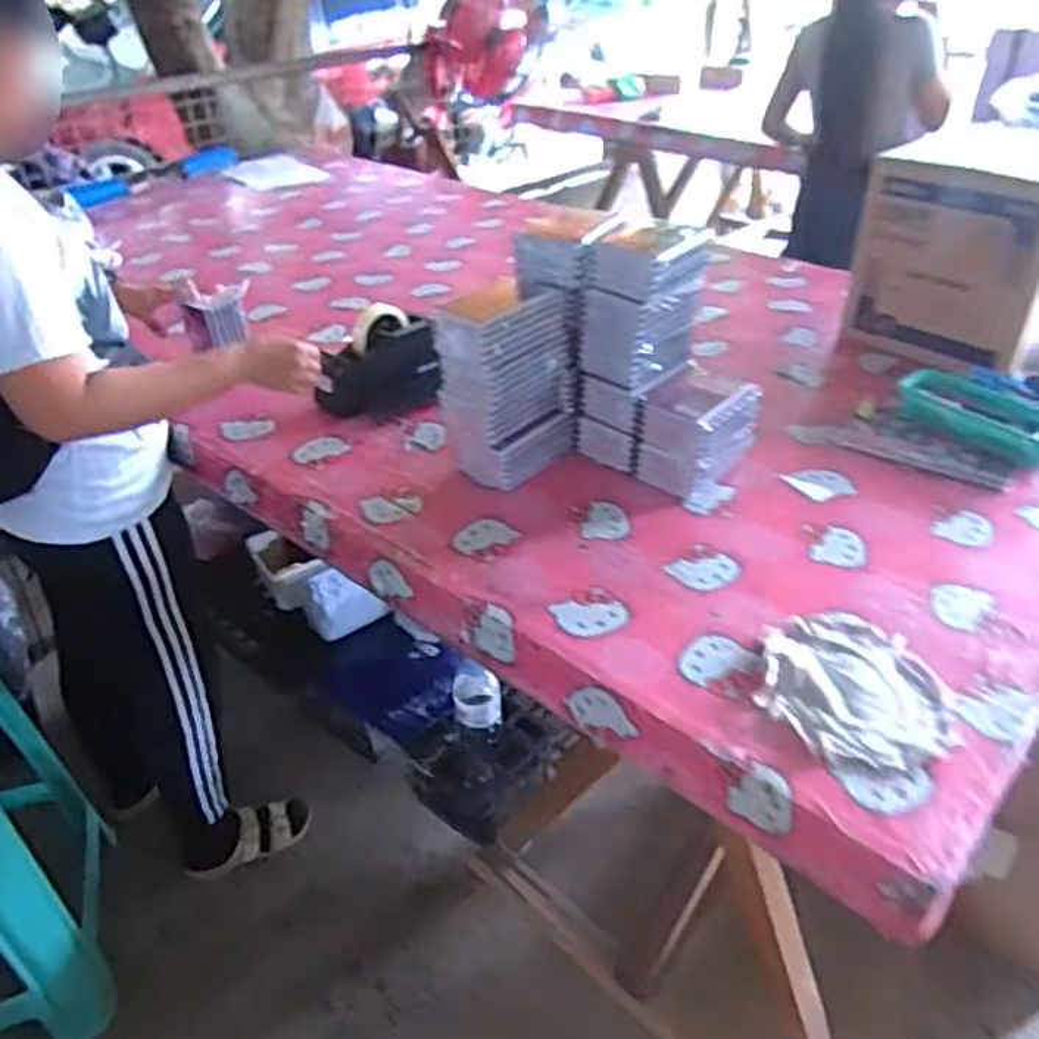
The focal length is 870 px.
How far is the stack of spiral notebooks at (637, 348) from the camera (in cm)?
113.5
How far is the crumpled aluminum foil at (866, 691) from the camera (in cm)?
82.3
